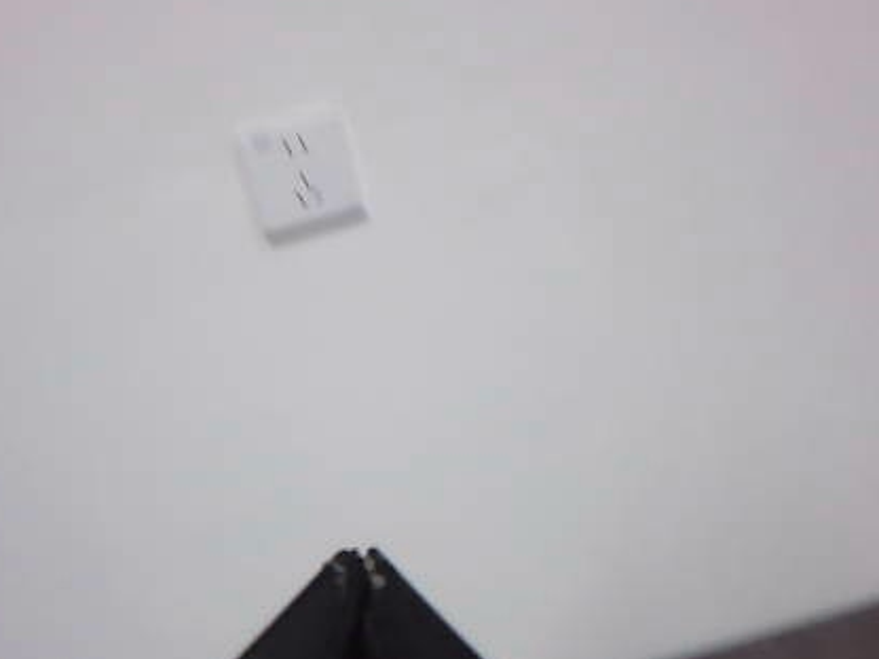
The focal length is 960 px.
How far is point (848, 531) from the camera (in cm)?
90.7
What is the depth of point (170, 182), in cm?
82.1
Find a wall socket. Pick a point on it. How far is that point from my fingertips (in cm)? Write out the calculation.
Where the fingertips would meet: pixel (357, 581), depth ~ 13.3 cm
Wall socket: pixel (301, 176), depth ~ 83.1 cm
Ahead = object depth - fingertip depth = 83.1 - 13.3 = 69.8 cm
Right of the fingertips ~ -4.9 cm
Down from the fingertips ~ -21.0 cm
Distance = sqrt(ahead**2 + right**2 + down**2) = sqrt(69.8**2 + (-4.9)**2 + (-21.0)**2) = 73.1 cm
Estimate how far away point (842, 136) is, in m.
0.865
